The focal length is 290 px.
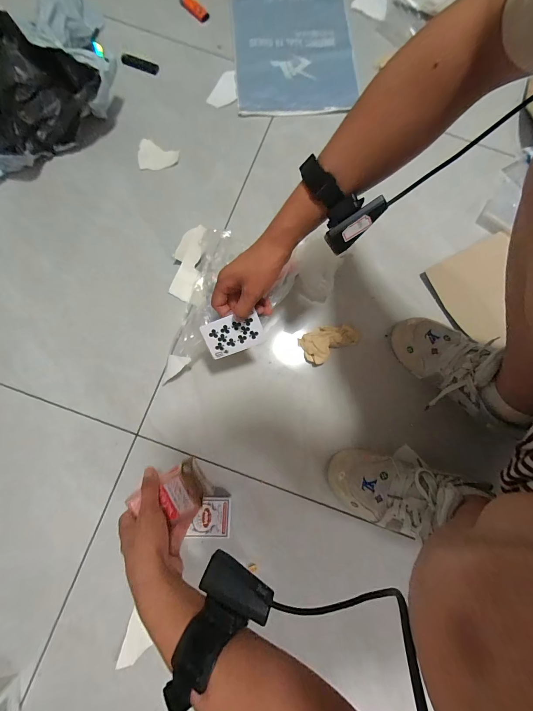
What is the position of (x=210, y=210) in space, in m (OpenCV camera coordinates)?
(-0.111, -0.289, 0.567)

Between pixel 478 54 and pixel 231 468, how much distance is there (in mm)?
554

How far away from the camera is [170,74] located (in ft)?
2.00

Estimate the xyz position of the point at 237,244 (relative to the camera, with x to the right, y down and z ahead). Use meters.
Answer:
(-0.052, -0.201, 0.516)

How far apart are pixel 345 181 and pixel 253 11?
671mm

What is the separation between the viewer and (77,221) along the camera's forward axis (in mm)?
541

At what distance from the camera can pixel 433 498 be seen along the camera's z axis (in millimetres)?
403

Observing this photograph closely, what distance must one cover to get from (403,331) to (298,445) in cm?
27.7

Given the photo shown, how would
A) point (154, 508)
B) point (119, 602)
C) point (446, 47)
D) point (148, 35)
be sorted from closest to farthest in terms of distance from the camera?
point (446, 47) < point (154, 508) < point (119, 602) < point (148, 35)

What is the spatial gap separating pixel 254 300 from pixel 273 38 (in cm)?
68.3

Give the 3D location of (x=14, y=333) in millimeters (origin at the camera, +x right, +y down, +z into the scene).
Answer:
(-464, -41, 524)

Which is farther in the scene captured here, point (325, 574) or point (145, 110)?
point (145, 110)

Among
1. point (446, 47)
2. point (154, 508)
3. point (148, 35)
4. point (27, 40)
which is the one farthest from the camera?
point (148, 35)

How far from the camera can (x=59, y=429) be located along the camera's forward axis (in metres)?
0.49

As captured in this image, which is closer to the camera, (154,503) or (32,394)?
(154,503)

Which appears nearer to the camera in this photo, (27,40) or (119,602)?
(119,602)

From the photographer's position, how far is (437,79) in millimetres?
238

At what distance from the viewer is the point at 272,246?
34.8 centimetres

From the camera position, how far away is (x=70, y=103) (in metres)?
0.52

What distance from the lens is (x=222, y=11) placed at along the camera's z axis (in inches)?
24.10

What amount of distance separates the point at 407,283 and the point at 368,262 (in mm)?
90

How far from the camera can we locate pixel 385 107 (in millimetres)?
259

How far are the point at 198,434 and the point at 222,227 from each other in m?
0.40
